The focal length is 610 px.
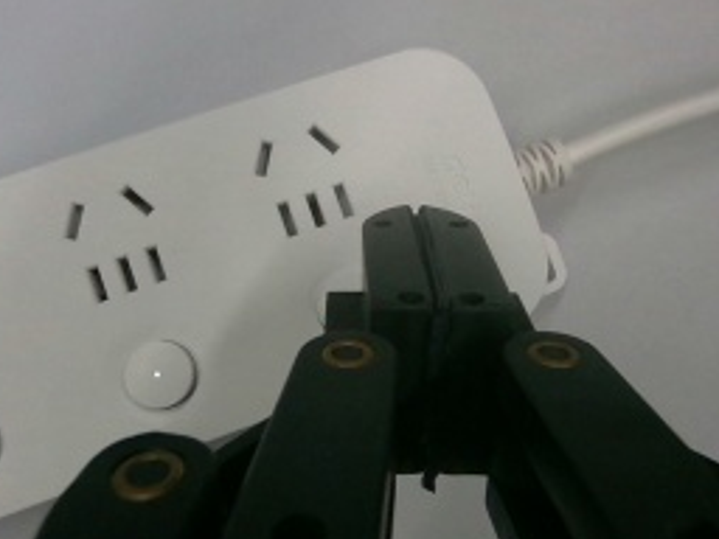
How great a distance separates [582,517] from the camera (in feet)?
0.182

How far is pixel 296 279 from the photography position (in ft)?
0.433

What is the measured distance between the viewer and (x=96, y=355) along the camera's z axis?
0.128 meters

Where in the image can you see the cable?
(706, 99)

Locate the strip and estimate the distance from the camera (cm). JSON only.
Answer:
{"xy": [60, 315], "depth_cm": 12.8}

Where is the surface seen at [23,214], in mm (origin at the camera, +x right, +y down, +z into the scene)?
(-71, -12, 130)

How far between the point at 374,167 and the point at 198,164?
0.126ft

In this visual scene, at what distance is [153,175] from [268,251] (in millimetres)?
30

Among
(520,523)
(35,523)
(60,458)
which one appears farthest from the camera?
(35,523)

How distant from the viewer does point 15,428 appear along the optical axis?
0.412 ft

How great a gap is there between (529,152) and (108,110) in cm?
11.1

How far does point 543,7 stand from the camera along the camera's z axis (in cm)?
17.5

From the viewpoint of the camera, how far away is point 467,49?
0.172m

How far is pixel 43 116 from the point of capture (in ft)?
0.540

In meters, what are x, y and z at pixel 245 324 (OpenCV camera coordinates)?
(-0.024, 0.012, 0.130)

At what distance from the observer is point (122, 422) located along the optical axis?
0.416ft

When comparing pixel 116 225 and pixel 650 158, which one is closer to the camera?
pixel 116 225

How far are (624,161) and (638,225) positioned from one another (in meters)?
0.019

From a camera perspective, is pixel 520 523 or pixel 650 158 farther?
pixel 650 158
